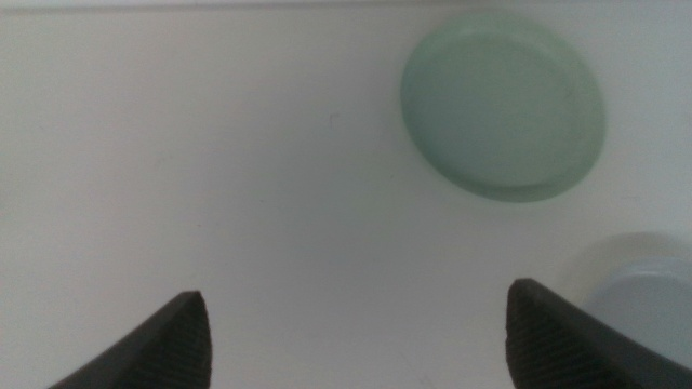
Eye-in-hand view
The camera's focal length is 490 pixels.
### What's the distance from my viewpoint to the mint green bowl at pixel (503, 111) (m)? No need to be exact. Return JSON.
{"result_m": 0.45}

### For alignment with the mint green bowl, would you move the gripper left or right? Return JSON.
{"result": "right"}

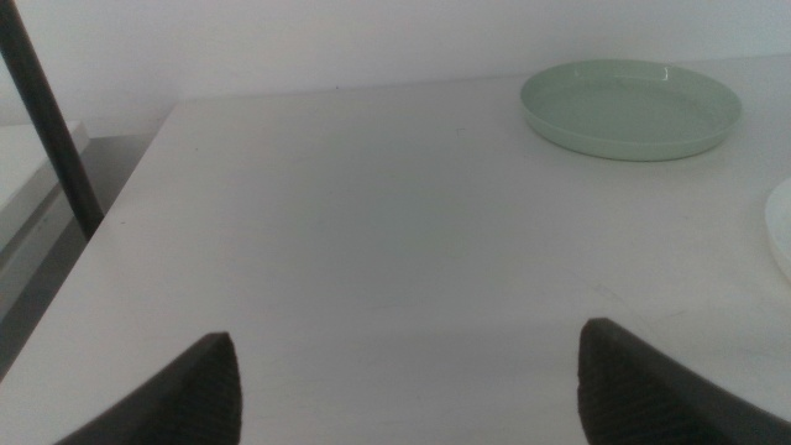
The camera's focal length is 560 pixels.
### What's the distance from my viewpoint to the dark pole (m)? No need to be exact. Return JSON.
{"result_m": 0.35}

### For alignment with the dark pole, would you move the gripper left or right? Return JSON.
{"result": "left"}

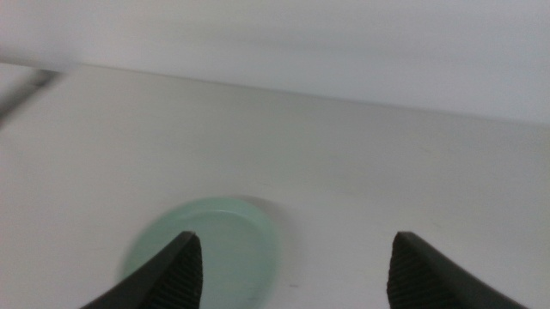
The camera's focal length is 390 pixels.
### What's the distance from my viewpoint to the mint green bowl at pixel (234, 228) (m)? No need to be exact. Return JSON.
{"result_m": 0.50}

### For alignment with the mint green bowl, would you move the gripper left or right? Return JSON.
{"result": "left"}

